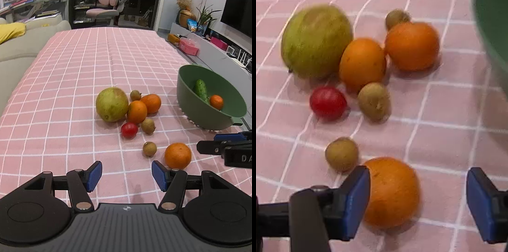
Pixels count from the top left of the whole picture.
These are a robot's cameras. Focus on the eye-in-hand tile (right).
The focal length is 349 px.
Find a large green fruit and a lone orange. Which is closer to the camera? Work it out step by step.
Large green fruit: pixel (316, 40), depth ~ 27.1 cm
Lone orange: pixel (391, 191), depth ~ 20.0 cm
Depths: 20.0 < 27.1
Closer to the camera: lone orange
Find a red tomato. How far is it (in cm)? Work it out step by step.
Location: (328, 103)
Edges: (329, 86), (329, 120)
Apparent size = 120 - 86 = 34 px
Actual size ~ 2.7 cm
Depth = focal length * actual size / apparent size = 349 * 2.7 / 34 = 27.7 cm
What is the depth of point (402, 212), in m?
0.20
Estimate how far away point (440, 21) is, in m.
0.33
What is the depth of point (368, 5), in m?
0.37
